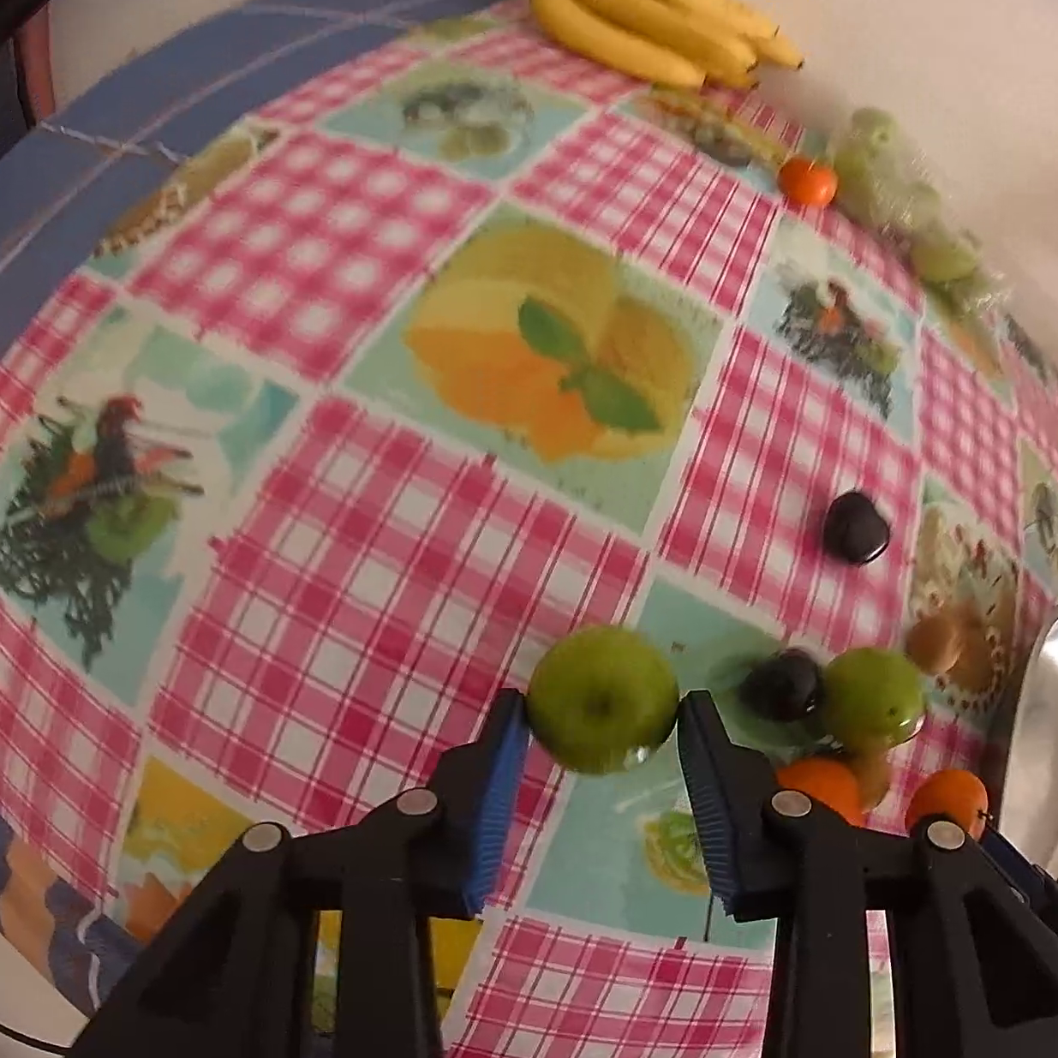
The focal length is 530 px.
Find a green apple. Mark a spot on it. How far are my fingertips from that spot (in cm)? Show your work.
Where the fingertips would meet: pixel (595, 701), depth ≈ 13.1 cm
Green apple: pixel (604, 694), depth ≈ 11.2 cm
Forward = object depth − fingertip depth = 11.2 − 13.1 = -1.9 cm
Right of the fingertips ≈ 0.2 cm
Down from the fingertips ≈ -0.7 cm
Straight-line distance = √(forward² + right² + down²) = √((-1.9)² + 0.2² + (-0.7)²) = 2.0 cm
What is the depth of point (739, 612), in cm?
18.1
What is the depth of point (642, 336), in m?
0.196
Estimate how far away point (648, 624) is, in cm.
16.9
